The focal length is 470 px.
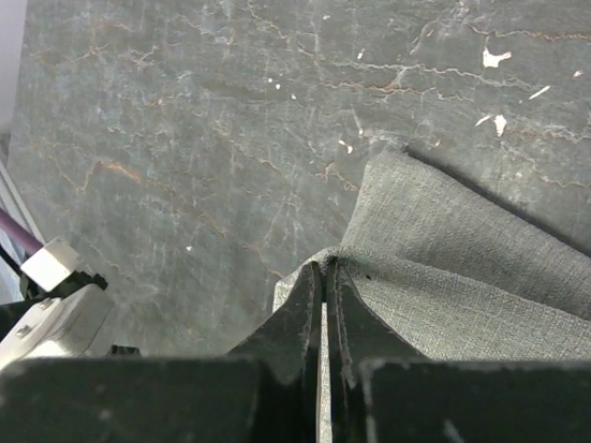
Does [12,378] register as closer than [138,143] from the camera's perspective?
Yes

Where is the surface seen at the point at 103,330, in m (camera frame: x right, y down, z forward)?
(-0.087, 0.050, 0.219)

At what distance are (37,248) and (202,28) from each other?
16.2 cm

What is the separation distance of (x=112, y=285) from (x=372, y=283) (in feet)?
0.95

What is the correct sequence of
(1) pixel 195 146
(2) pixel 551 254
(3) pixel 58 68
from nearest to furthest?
(2) pixel 551 254, (1) pixel 195 146, (3) pixel 58 68

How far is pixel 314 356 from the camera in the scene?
0.259 feet

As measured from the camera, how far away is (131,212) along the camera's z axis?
0.38 m

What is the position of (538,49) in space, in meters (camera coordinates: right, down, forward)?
(0.087, -0.061, 0.158)

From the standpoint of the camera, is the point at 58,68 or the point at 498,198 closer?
the point at 498,198

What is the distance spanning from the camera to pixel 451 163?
185 mm

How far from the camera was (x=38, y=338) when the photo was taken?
0.657 feet

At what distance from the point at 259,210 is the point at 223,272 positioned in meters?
0.05

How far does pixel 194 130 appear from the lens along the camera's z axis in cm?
31.0

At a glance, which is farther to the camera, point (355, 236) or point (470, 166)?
point (355, 236)

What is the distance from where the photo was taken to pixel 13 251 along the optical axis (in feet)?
1.83

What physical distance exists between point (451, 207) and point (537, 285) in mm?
43

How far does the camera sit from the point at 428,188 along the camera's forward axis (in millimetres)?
186

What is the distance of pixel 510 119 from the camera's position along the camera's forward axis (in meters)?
0.17

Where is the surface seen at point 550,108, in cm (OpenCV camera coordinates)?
(9.0, -4.0, 15.7)

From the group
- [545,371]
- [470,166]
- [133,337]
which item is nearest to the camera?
[545,371]

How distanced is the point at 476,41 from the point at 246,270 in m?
0.18

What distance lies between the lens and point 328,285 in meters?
0.12

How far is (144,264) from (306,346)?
0.31 metres
